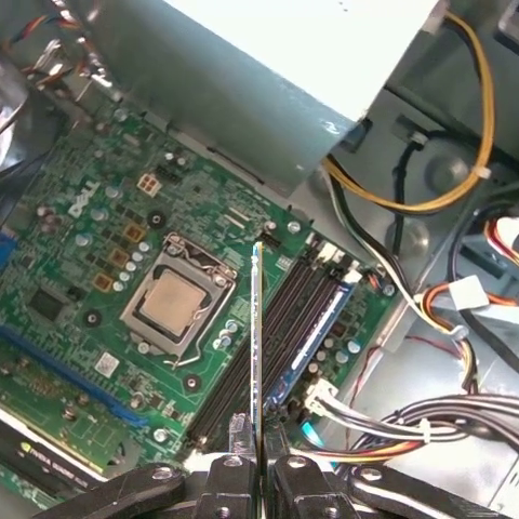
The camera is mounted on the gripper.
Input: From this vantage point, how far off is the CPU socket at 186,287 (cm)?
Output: Around 26.8 cm.
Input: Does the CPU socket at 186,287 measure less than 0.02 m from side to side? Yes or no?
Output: No.
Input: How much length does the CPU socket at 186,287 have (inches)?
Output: Around 2.8 in.
